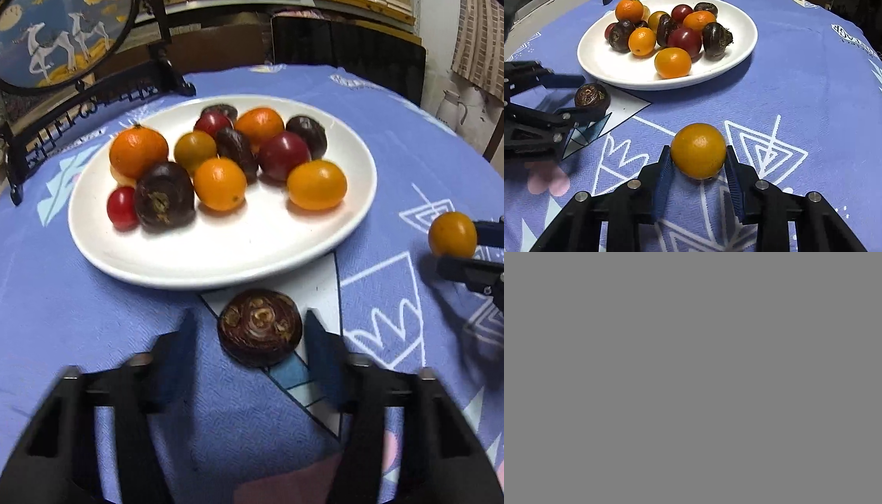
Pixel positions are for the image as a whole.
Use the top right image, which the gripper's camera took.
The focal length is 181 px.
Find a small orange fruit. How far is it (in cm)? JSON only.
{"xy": [698, 151], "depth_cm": 10.2}
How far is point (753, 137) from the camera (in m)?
0.157
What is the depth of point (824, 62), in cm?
23.1
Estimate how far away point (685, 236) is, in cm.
10.3
